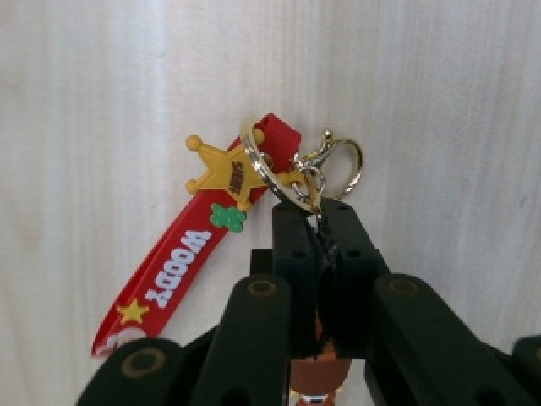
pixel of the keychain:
(176, 271)
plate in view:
No
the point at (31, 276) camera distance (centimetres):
14.4
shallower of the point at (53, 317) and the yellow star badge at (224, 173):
yellow star badge at (224, 173)
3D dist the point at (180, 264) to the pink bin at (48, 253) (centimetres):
Pink bin not visible
